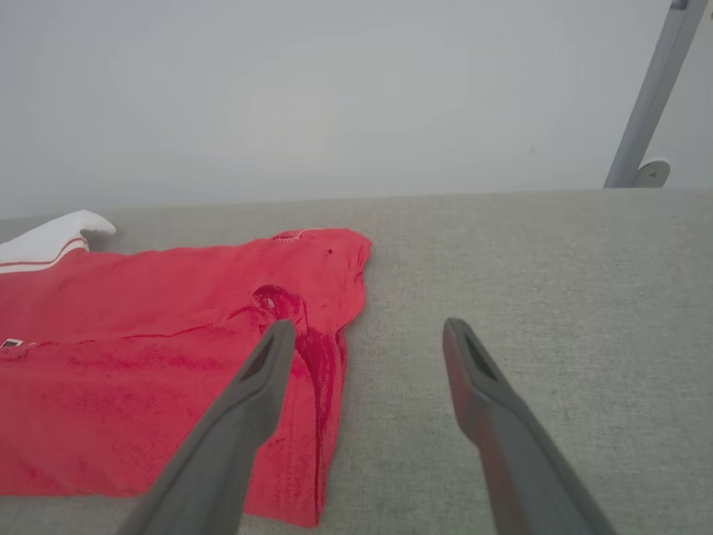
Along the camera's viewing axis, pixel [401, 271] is 29 cm out.
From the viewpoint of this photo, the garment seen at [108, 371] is 24 cm away.
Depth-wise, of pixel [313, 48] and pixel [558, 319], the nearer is pixel [558, 319].
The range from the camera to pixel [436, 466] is 19 cm.
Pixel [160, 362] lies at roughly 24 cm from the camera.
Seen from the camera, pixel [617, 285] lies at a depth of 25 cm.
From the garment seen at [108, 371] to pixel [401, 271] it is 21 cm.
